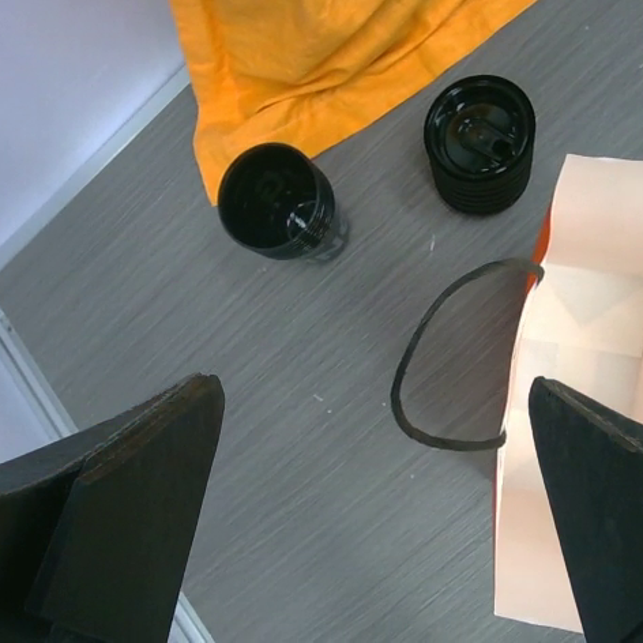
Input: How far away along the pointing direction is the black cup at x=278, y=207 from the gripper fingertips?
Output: 31.9 cm
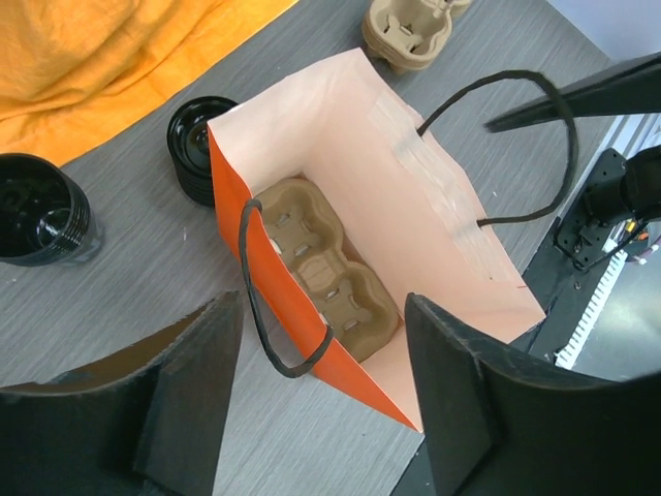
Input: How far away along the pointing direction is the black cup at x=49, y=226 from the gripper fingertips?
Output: 19.5 cm
